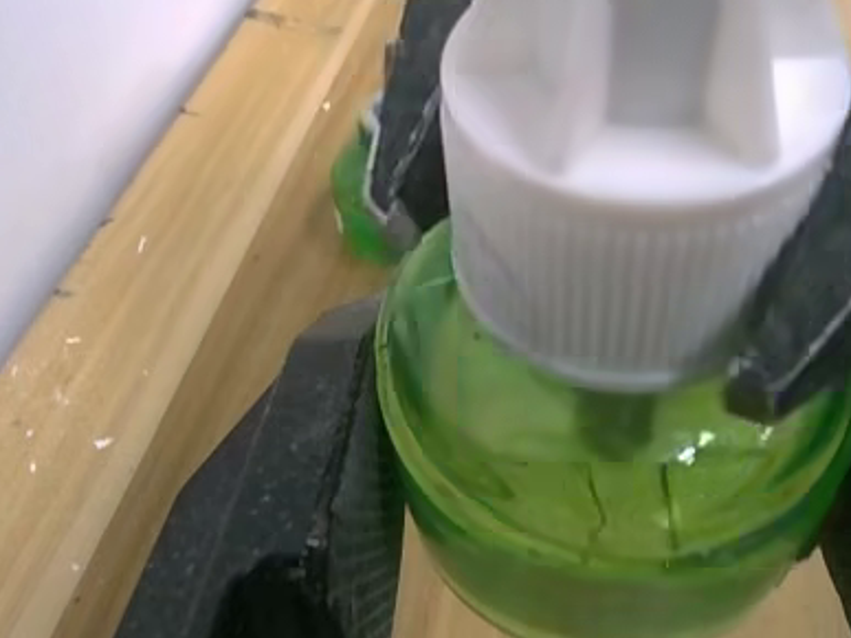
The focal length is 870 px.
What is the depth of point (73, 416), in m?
0.257
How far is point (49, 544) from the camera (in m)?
0.232
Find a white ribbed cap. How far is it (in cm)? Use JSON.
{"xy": [647, 80], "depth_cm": 5.3}
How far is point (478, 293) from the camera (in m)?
0.063
